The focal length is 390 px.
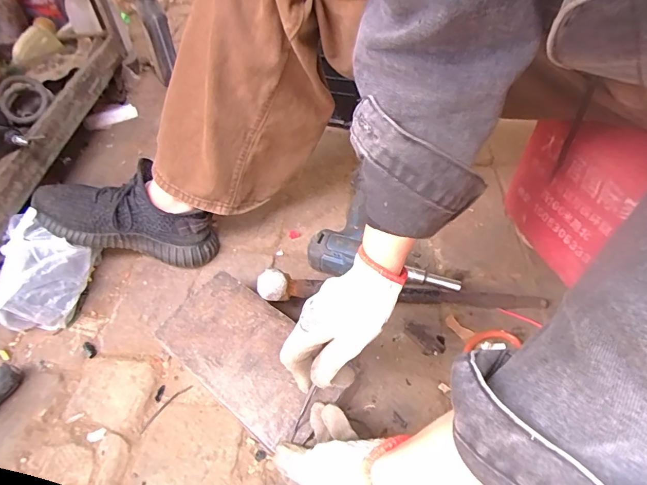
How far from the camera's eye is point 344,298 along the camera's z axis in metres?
0.393

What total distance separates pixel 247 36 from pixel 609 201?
385 millimetres

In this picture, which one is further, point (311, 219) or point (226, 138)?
point (311, 219)

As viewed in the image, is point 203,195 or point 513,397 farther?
point 203,195

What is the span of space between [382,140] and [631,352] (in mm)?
222

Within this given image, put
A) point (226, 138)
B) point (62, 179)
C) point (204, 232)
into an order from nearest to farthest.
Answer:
point (226, 138) < point (204, 232) < point (62, 179)

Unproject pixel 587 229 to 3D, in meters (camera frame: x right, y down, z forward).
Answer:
(0.273, -0.013, 0.426)

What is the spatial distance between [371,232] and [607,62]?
20.2 cm

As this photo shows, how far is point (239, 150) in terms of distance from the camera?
49.3 cm

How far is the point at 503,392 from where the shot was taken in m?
0.229

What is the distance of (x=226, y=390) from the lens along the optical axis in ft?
1.367

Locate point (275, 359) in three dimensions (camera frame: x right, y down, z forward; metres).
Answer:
(-0.055, 0.130, 0.436)

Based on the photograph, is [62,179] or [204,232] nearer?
[204,232]

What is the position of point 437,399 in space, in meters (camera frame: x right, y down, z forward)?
(0.128, 0.179, 0.458)

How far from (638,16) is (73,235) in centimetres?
60.7

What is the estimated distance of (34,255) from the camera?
1.635ft

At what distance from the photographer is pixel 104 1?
0.854m

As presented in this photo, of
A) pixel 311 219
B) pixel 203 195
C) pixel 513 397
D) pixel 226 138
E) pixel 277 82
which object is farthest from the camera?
pixel 311 219

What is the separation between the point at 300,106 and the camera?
477mm

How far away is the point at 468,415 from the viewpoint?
226mm

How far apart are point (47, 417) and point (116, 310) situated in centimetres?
15.1

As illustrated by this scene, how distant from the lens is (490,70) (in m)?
0.292

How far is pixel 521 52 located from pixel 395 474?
30.2cm
